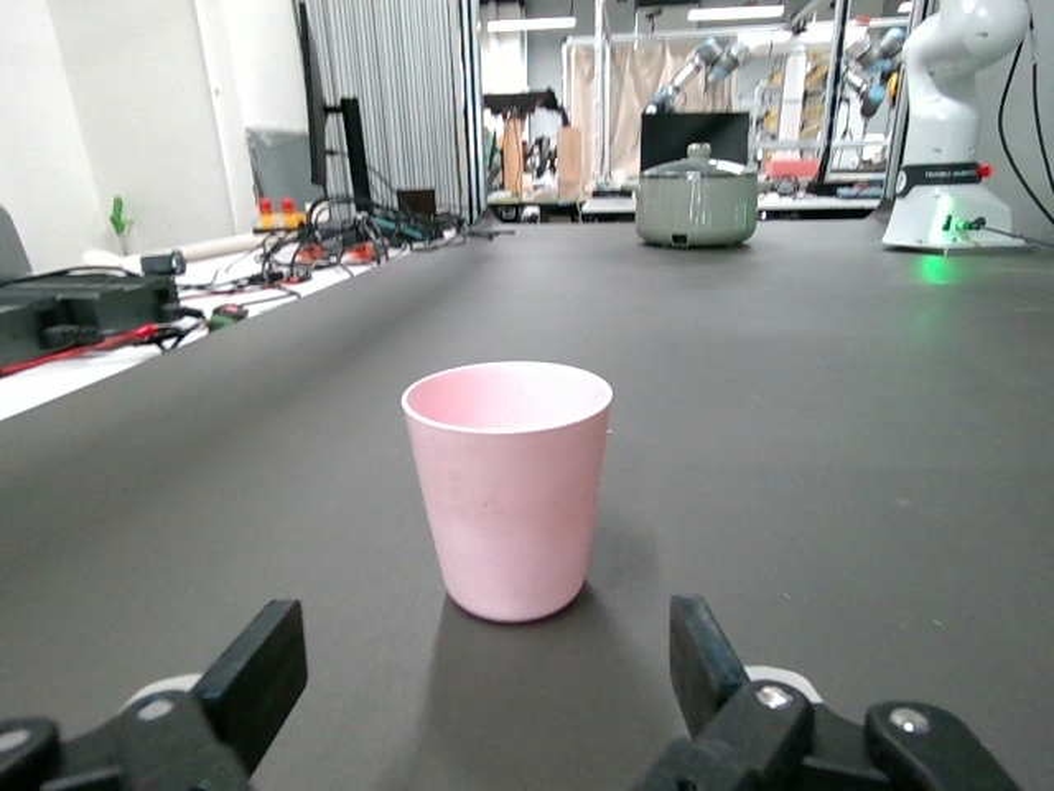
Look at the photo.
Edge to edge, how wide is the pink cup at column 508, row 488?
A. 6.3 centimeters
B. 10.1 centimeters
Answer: A.
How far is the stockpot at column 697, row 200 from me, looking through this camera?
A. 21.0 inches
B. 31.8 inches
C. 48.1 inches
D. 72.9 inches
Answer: C.
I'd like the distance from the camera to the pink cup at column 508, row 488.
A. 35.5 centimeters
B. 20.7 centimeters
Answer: B.
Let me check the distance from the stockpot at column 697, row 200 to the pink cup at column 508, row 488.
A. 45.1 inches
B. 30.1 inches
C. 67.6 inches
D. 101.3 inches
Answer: A.
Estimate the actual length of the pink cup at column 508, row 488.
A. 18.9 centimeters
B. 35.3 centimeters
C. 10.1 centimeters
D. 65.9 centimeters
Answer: C.
